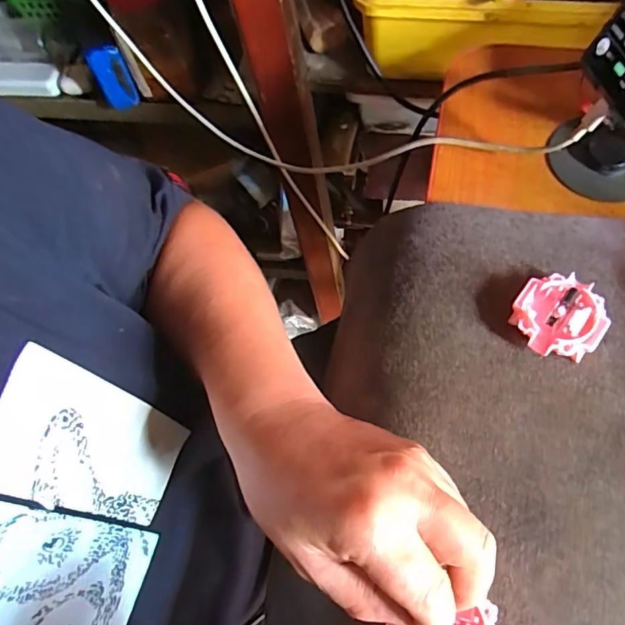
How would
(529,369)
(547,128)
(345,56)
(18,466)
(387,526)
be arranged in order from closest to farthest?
(387,526), (18,466), (529,369), (547,128), (345,56)

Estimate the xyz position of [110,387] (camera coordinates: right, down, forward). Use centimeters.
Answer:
(-10.2, 4.1, 25.8)

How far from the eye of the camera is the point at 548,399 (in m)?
0.264

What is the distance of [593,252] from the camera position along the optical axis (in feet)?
1.016

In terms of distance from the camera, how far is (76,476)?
0.796 ft

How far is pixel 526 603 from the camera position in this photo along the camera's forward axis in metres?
0.214

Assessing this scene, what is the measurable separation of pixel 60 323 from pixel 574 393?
0.897 ft

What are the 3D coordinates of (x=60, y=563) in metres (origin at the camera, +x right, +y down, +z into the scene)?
(-0.125, 0.127, 0.241)

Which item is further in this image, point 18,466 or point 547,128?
point 547,128

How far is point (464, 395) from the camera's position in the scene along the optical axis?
0.892 ft

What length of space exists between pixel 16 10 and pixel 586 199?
78.5 cm

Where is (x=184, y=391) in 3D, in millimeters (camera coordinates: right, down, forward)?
(-79, 52, 313)

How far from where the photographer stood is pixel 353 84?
20.72 inches

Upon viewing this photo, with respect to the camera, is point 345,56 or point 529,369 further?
point 345,56

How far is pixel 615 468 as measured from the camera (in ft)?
0.786

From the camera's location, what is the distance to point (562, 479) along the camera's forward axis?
24.1 centimetres

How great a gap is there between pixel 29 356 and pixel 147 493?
0.370 ft

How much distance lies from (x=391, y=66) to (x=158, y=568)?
0.476 meters

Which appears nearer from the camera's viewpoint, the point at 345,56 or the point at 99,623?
the point at 99,623

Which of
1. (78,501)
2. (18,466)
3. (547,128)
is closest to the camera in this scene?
(18,466)

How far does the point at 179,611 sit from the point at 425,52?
1.643 ft

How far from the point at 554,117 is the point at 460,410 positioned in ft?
0.828

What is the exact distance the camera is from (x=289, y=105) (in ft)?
1.770
